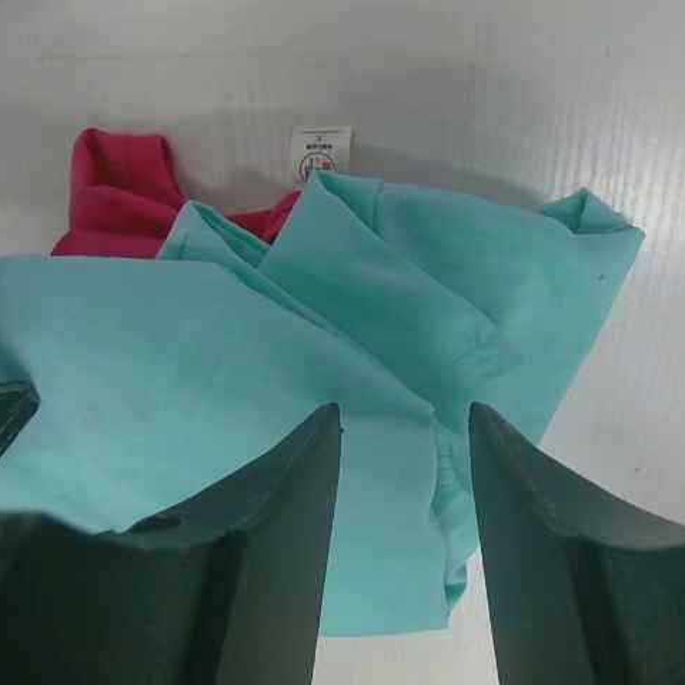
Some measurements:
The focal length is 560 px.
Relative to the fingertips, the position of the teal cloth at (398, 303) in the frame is higher.
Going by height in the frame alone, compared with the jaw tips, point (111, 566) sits lower.
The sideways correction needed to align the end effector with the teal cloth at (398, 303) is 2 millimeters left.
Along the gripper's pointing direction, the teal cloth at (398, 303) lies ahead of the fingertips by 50 millimeters.
